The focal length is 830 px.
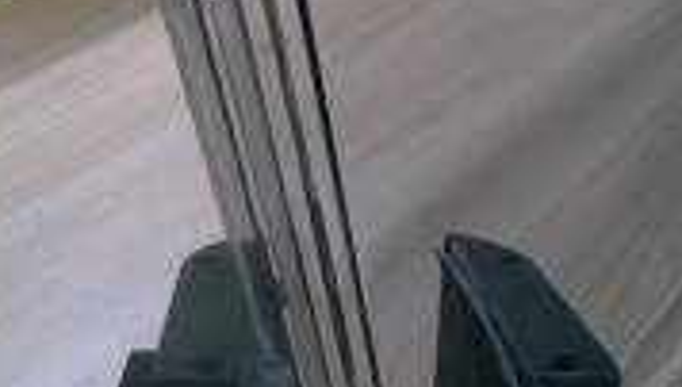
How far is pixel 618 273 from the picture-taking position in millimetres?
213

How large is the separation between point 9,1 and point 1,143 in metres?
0.049

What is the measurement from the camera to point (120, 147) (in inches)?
8.14

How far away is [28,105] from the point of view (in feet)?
0.673

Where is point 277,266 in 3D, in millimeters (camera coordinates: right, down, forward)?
(-6, 7, 82)

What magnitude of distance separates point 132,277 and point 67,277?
15mm

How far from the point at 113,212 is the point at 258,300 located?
12.1 centimetres

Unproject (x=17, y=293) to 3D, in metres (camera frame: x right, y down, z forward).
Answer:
(-0.071, 0.022, 0.175)

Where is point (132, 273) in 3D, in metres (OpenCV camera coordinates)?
(-0.048, 0.019, 0.187)

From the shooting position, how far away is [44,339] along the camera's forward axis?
0.171 metres

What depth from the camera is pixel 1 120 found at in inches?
7.86

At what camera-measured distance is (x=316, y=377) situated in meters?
0.085

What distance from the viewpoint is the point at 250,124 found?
0.079m

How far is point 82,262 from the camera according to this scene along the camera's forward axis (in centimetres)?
18.4

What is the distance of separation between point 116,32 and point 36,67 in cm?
2.6

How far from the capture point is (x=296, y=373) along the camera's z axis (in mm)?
84
